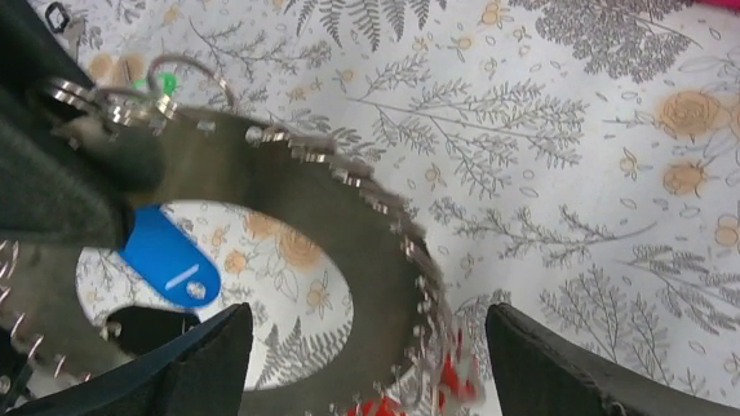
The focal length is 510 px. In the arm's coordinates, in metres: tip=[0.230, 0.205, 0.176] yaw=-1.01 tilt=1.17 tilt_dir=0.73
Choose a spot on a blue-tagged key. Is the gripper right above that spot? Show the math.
Blue-tagged key: pixel (168, 265)
Going straight down, the gripper lands at: (377, 316)
Error right in the image ≈ -0.049 m
Error up in the image ≈ 0.012 m
Image right, in the arm's axes = (cos(yaw), sin(yaw)) = (cos(-1.01), sin(-1.01)) = (0.532, -0.847)
Image up, in the arm's axes = (-sin(yaw), cos(yaw)) = (0.847, 0.532)
Move = error right × image right + error up × image up = -0.049 × (0.532, -0.847) + 0.012 × (0.847, 0.532) = (-0.016, 0.048) m
Goal = tip + move = (0.230, 0.205) + (-0.016, 0.048) = (0.214, 0.253) m
Length of the move = √((-0.016)² + 0.048²) = 0.051 m
Lined up (within 0.02 m)? 0.051 ≥ 0.02, so no
